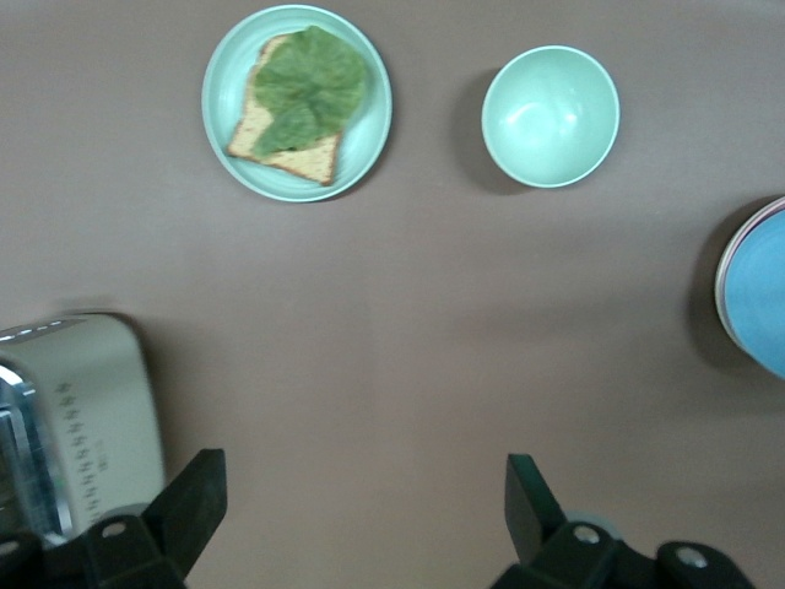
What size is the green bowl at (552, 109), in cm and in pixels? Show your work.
Physical size ~ 13.4 cm
Edge pixels: (551, 46), (551, 187)
Apparent size = 187 - 46 = 141 px
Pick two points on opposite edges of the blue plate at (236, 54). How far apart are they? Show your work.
Physical size ~ 19.9 cm
Edge pixels: (202, 103), (391, 103)
Apparent size = 391 - 202 = 189 px
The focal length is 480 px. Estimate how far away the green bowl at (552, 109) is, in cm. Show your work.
Distance from the camera = focal length * physical size / apparent size = 480 * 13.4 / 141 = 45.6 cm
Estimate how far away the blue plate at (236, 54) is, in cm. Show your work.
Distance from the camera = focal length * physical size / apparent size = 480 * 19.9 / 189 = 50.5 cm
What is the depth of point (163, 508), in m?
0.12
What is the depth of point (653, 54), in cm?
50.2
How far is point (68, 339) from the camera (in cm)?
46.6
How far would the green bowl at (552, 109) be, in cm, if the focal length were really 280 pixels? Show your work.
Distance from the camera = focal length * physical size / apparent size = 280 * 13.4 / 141 = 26.6 cm
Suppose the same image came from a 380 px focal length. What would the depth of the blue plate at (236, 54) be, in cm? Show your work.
Distance from the camera = focal length * physical size / apparent size = 380 * 19.9 / 189 = 40.0 cm
